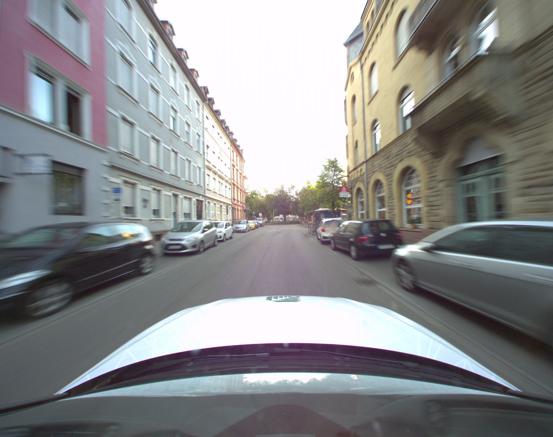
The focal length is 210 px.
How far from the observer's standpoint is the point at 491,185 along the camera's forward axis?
657 cm

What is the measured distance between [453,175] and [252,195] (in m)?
48.5

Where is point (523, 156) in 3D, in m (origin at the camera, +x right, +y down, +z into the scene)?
(6.20, -1.53, 5.27)

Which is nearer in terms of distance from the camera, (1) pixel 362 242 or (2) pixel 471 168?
(1) pixel 362 242

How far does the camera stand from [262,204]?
2574 inches

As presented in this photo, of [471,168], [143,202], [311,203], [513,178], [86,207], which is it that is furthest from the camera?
[311,203]

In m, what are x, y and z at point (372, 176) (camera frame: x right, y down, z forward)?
(6.21, -2.74, 13.99)

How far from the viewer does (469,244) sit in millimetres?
2975

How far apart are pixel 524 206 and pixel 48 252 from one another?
1048cm

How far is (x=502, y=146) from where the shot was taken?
18.8ft

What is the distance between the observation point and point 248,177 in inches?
2030

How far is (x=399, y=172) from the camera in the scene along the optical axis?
35.1 feet

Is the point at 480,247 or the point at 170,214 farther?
the point at 170,214

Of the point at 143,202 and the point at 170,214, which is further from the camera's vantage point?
the point at 170,214

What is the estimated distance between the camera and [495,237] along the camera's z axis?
8.53ft

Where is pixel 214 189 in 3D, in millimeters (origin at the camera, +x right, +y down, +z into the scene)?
(-9029, -3694, 28204)

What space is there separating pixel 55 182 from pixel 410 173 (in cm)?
1596

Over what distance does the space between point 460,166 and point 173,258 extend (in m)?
11.6

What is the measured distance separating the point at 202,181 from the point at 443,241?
23528 mm

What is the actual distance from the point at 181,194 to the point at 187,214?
2.76m

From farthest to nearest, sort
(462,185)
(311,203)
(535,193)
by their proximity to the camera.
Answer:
(311,203), (462,185), (535,193)

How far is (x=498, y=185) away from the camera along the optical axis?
635cm

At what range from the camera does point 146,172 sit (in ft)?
44.4
